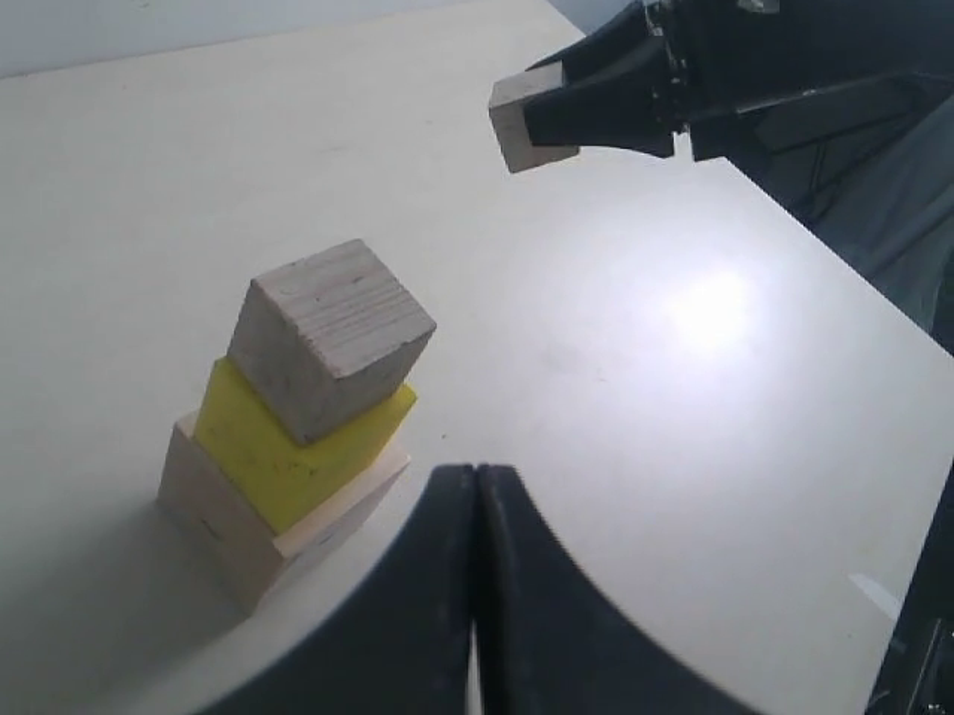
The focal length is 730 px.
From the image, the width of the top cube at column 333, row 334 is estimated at 3 in.
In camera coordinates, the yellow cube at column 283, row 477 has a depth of 11 in.
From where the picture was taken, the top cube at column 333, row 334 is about 10 in away.
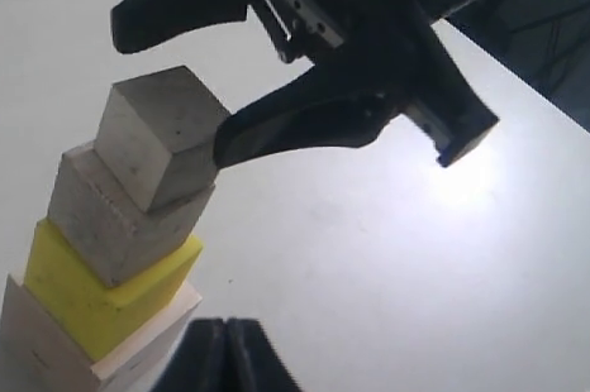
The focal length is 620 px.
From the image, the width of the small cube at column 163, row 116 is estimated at 2 in.
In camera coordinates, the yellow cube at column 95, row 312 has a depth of 12 in.
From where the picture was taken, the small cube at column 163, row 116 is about 9 in away.
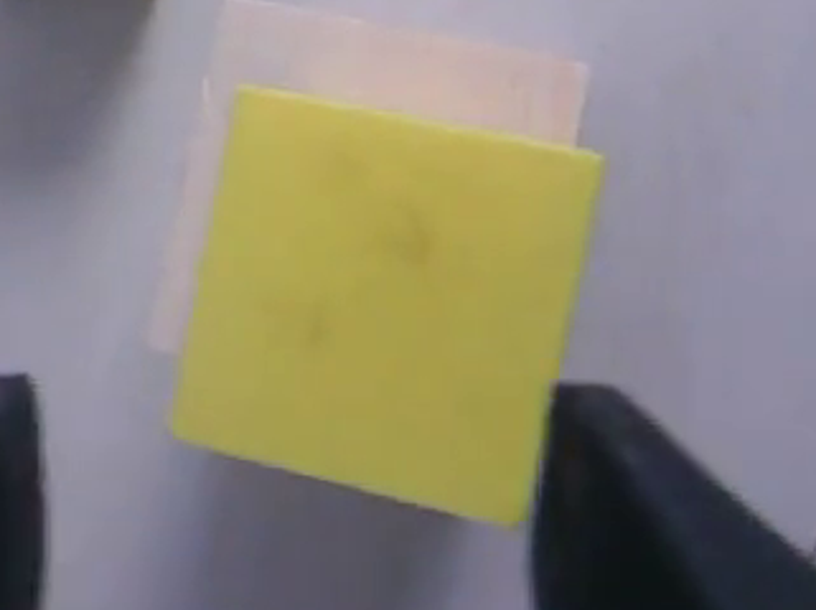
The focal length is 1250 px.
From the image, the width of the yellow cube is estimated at 2 in.
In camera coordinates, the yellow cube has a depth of 8 in.
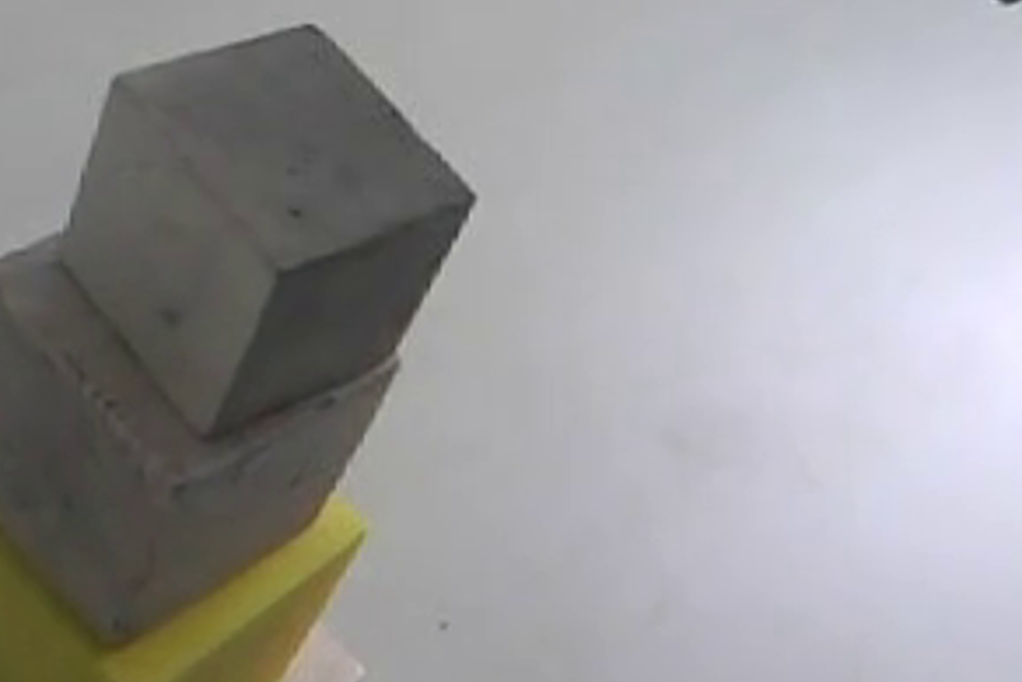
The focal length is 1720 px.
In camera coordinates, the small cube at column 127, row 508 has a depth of 10 in.
